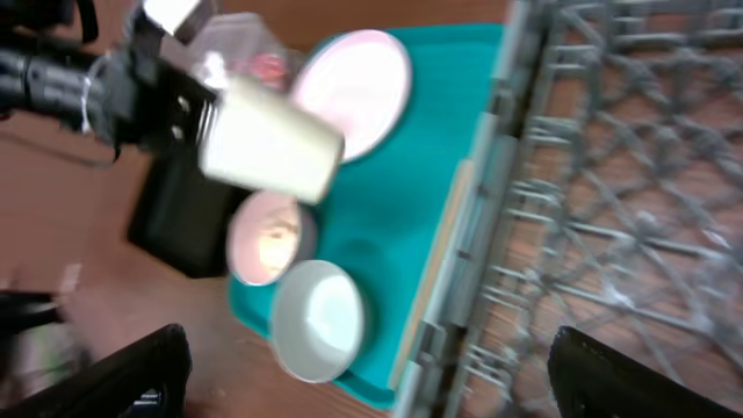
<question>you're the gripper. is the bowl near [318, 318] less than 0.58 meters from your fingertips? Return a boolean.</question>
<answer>True</answer>
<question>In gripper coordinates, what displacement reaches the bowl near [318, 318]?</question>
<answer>0.059 meters left, 0.227 meters down, 0.270 meters forward</answer>
